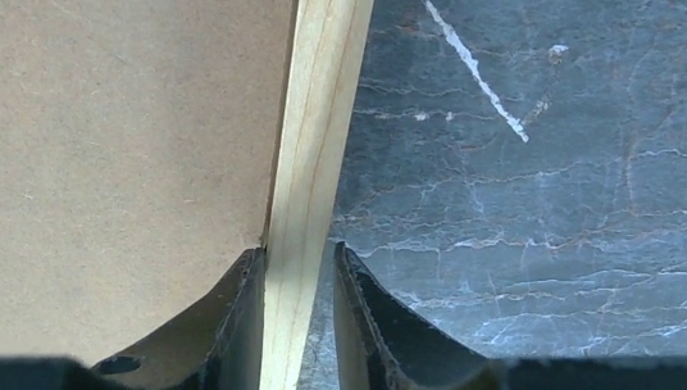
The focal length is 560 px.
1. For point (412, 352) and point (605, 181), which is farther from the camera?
point (605, 181)
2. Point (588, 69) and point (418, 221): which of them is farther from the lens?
point (418, 221)
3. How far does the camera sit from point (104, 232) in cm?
16 centimeters
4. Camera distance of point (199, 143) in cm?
14 centimeters
